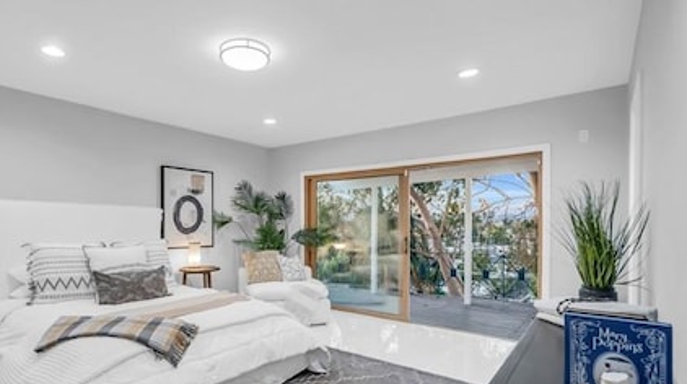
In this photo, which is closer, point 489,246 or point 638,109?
point 638,109

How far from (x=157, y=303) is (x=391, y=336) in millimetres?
2526

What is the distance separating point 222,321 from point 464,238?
14.7 ft

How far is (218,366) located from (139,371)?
0.49 meters

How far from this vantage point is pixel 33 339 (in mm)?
2024

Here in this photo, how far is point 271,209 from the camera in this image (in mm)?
5569

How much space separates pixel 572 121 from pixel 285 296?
10.6ft

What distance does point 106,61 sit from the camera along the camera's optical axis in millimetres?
2867

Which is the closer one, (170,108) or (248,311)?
(248,311)

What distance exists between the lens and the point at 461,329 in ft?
15.6

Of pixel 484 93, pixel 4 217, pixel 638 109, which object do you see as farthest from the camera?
pixel 484 93

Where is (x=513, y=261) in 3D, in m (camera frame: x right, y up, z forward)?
(2.36, -1.02, 6.18)

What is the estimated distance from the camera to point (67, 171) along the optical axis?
3652 mm

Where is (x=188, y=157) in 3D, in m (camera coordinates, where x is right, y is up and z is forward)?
(-1.93, 0.42, 4.86)

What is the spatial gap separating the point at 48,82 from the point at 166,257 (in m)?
1.81

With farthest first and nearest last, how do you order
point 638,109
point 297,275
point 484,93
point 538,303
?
point 297,275, point 484,93, point 638,109, point 538,303

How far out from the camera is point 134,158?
426 cm

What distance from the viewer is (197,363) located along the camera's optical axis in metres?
2.17

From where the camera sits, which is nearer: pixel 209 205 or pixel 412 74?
pixel 412 74

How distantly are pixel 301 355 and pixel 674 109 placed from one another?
2.59m

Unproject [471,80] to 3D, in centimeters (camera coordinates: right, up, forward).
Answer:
(100, 89, 362)

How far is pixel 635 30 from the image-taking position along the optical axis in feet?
9.41

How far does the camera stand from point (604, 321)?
3.58ft
